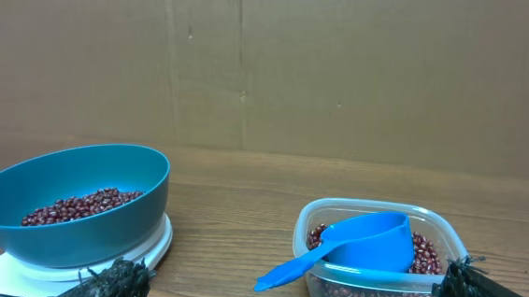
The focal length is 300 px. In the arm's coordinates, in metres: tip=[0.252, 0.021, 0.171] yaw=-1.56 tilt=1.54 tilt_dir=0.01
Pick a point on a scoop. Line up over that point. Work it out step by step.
Scoop: pixel (348, 245)
Where the gripper would land: below the picture
Gap right in the picture ≈ 0.048 m
Gap up in the picture ≈ 0.132 m
Picture right, in the arm's axes = (cos(yaw), sin(yaw)) = (cos(-1.56), sin(-1.56)) = (0.011, -1.000)
Picture up, in the arm's axes = (-sin(yaw), cos(yaw)) = (1.000, 0.011)
Move = gap right · picture right + gap up · picture up = 0.048 · (0.011, -1.000) + 0.132 · (1.000, 0.011) = (0.133, -0.047) m
Target = tip + move = (0.252, 0.021) + (0.133, -0.047) = (0.385, -0.026) m
Length of the move = √(0.133² + (-0.047)²) = 0.141 m
Lined up to begin with (within 0.02 m)? 0.141 ≥ 0.02, so no
